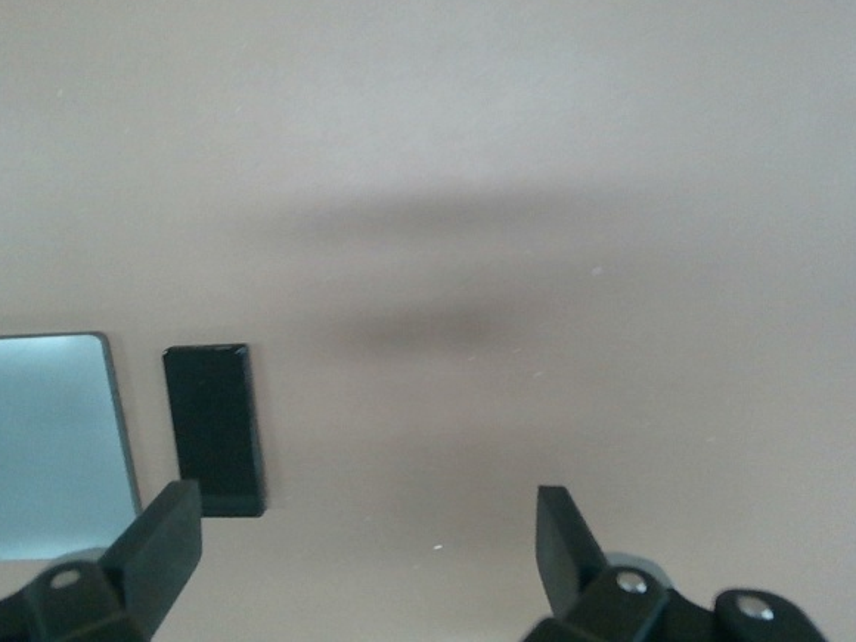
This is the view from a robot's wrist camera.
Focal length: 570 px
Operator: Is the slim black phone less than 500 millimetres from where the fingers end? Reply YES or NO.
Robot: YES
